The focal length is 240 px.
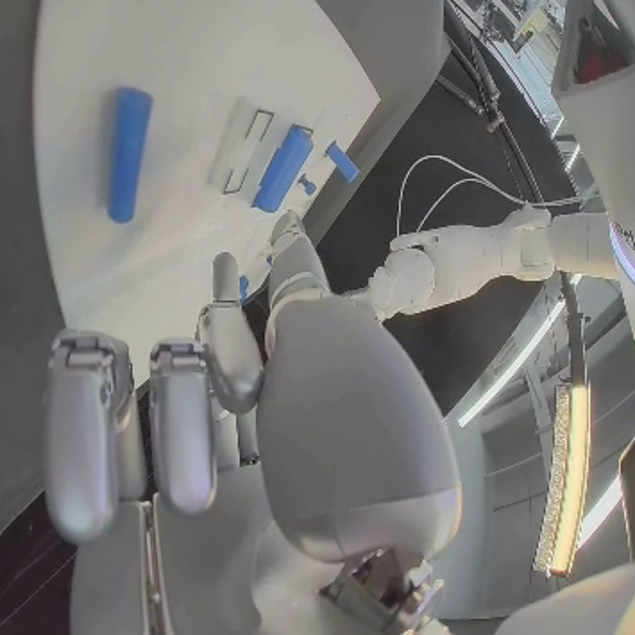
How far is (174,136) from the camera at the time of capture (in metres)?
0.10

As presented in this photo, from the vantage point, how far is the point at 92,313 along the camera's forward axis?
0.12 metres

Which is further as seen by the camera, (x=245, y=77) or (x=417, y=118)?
(x=417, y=118)

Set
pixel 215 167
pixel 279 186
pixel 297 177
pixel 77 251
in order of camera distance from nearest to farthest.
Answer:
pixel 77 251
pixel 215 167
pixel 279 186
pixel 297 177

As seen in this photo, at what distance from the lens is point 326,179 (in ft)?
1.22

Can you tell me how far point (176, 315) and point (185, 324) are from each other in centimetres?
4.4

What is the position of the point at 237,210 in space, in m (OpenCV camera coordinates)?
(-0.072, -0.080, 0.205)

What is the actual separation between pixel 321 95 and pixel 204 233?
0.460ft

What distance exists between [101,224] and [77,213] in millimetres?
17

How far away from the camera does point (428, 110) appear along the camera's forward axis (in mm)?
578

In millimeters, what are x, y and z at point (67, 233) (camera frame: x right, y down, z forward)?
(-118, -34, 72)

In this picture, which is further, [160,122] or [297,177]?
[297,177]

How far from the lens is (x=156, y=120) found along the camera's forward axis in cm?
8.2

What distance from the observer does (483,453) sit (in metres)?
2.27

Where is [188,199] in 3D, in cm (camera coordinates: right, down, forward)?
(-8.5, -6.5, 14.1)

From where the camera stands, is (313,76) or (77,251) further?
(313,76)

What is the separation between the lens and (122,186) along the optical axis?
0.252ft

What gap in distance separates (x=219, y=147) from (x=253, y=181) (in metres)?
0.04

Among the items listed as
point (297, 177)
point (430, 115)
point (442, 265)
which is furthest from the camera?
point (430, 115)

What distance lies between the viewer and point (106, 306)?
0.426 feet

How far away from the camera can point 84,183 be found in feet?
0.22

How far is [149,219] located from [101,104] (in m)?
0.07

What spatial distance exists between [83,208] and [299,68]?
15.0 centimetres
